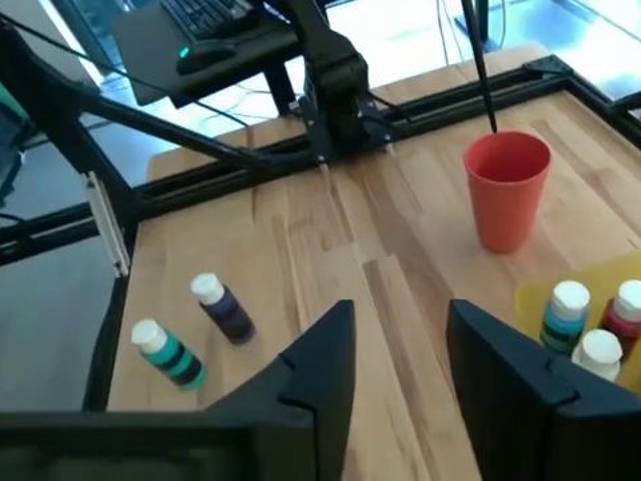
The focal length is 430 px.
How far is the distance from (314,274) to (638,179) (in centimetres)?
43.1

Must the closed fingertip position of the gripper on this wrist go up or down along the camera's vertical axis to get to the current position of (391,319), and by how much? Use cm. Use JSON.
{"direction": "down", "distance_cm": 7.0}

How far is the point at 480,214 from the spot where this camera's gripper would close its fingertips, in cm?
38.7

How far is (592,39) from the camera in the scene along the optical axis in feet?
7.704

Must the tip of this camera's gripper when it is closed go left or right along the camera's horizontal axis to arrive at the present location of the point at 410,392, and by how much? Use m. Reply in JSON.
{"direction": "right", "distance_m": 0.066}

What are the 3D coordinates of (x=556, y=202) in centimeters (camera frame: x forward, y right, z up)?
(52.0, 29.9, 4.8)

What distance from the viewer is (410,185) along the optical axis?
61.3cm

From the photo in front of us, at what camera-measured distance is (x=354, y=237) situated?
1.879 feet

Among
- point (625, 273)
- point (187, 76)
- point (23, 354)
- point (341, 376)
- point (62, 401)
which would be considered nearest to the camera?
point (341, 376)

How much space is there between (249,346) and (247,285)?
0.299 feet

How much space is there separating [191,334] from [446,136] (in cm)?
46.6

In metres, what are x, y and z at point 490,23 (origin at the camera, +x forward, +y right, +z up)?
(2.657, 1.090, 1.392)

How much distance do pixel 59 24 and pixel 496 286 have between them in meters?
3.724

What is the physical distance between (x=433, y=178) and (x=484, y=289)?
0.203 meters

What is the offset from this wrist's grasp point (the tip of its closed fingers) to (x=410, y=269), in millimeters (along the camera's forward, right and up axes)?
(406, 87, -16)

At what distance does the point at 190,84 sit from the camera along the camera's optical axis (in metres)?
0.893

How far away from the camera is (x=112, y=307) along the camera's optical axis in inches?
23.78

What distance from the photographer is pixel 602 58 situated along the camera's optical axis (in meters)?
2.200

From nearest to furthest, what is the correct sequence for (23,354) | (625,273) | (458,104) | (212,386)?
(625,273) < (212,386) < (458,104) < (23,354)

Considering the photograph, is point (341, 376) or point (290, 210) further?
point (290, 210)

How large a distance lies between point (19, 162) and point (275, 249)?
3.042m

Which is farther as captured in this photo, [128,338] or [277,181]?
[277,181]

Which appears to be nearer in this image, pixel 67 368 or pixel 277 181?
pixel 277 181

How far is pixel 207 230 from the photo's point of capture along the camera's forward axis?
26.12 inches

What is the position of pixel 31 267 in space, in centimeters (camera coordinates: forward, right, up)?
(217.4, -135.2, -12.9)

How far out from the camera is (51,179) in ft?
9.004

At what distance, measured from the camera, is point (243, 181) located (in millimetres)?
702
